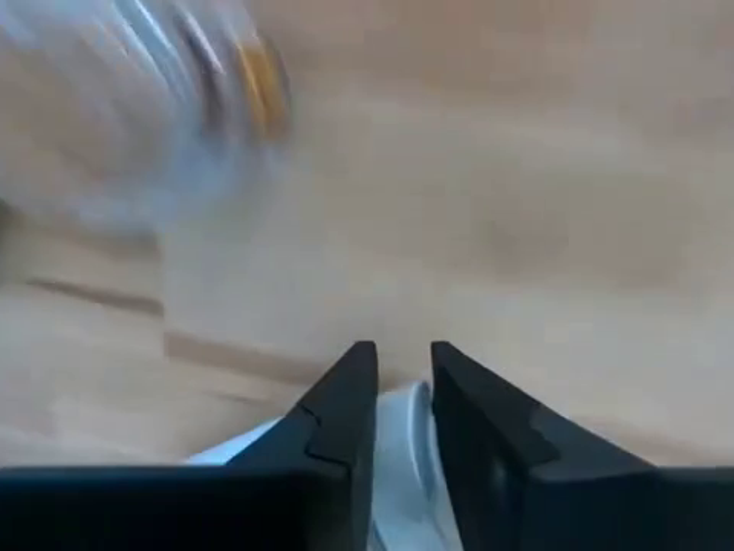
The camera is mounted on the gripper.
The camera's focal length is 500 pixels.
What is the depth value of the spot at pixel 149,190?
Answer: It's roughly 13.7 cm from the lens.
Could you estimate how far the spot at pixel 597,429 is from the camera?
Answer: Around 14.6 cm.
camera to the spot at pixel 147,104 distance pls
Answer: 12.7 cm from the camera.
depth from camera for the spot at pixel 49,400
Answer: Approximately 17.5 cm.
